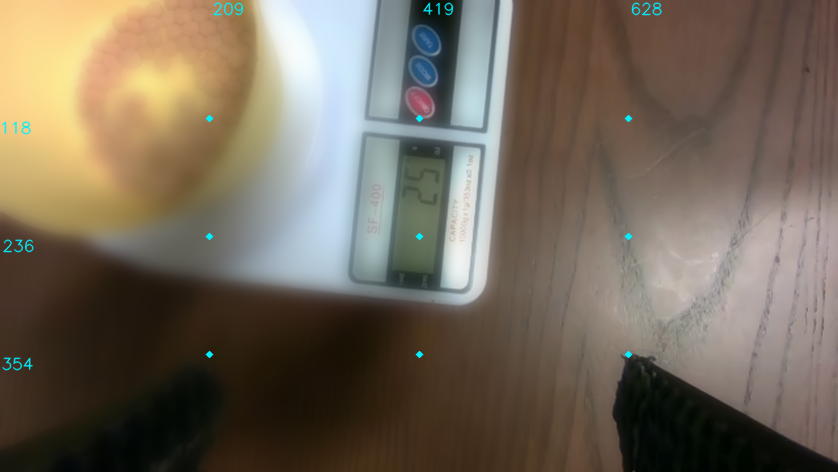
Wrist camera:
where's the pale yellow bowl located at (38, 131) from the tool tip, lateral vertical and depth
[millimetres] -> 151 mm left, 36 mm up, 97 mm forward
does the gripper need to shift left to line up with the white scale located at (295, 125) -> Yes
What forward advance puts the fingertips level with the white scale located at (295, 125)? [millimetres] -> Around 117 mm
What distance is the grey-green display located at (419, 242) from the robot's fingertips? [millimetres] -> Around 104 mm
